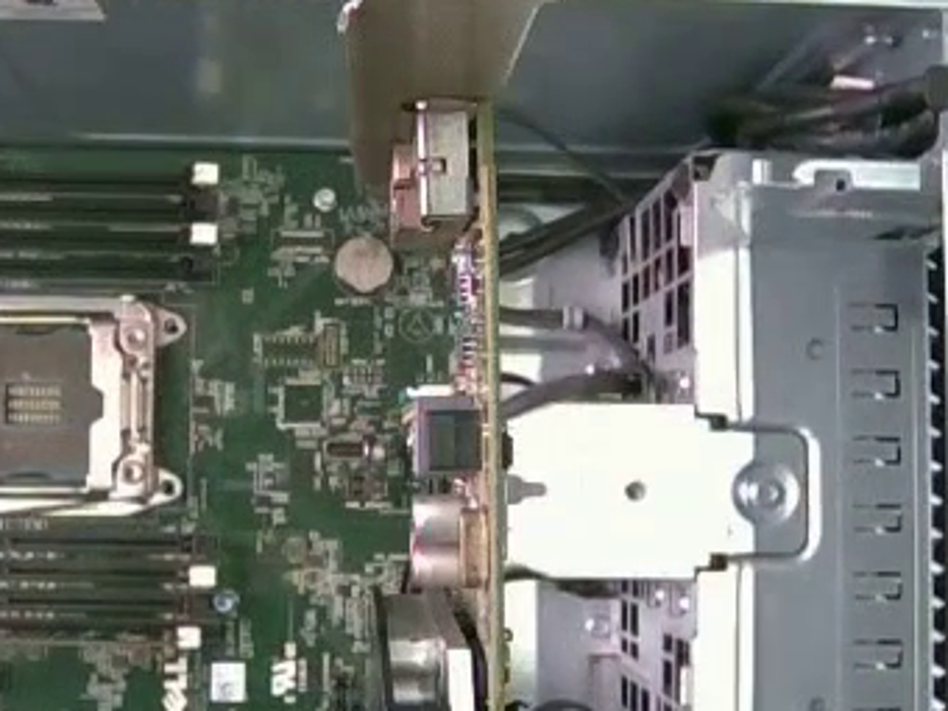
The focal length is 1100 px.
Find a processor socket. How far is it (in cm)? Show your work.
Position in the image: (32, 391)
Opposite edges: (36, 299), (36, 506)
Span in the image = 506 - 299 = 207 px
Actual span ~ 7.1 cm
Distance from the camera = focal length * actual span / span in the image = 1100 * 7.1 / 207 = 37.7 cm
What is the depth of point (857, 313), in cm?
30.8
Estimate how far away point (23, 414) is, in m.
0.377
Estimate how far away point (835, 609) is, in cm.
30.4
